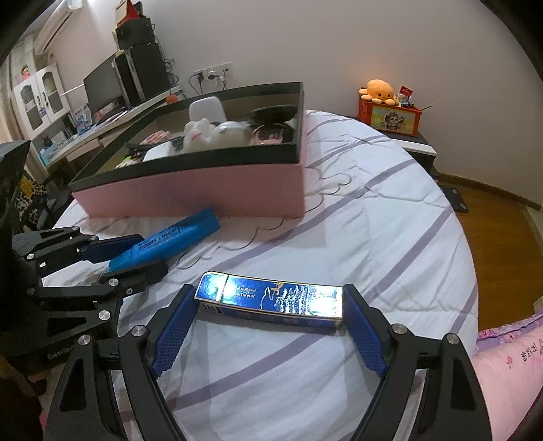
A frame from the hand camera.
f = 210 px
Q: I need to know which of the shiny blue box at x=271, y=299 and the spot at pixel x=117, y=214 is farther from the camera.
A: the spot at pixel x=117, y=214
Q: In terms of depth, which comes first from the camera: the spot at pixel x=173, y=318 or the spot at pixel x=275, y=71?
A: the spot at pixel x=173, y=318
Q: how far is it the shiny blue box at x=271, y=299 to the spot at pixel x=188, y=298
Answer in cm.
A: 4.3 cm
Q: What is the Euclidean distance between the spot at pixel x=275, y=71 and the spot at pixel x=173, y=318 in cm?
A: 128.4 cm
